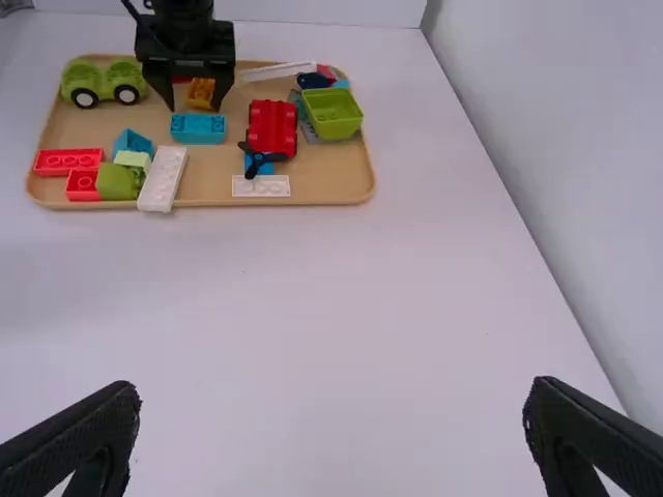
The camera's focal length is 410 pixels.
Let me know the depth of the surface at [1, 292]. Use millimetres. roughly 364mm
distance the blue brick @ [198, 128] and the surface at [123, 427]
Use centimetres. roughly 45.2cm
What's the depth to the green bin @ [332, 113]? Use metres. roughly 0.524m
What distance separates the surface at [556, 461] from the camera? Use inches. roughly 3.3in
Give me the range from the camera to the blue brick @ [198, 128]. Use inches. roughly 19.1in
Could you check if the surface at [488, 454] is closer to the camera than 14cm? no
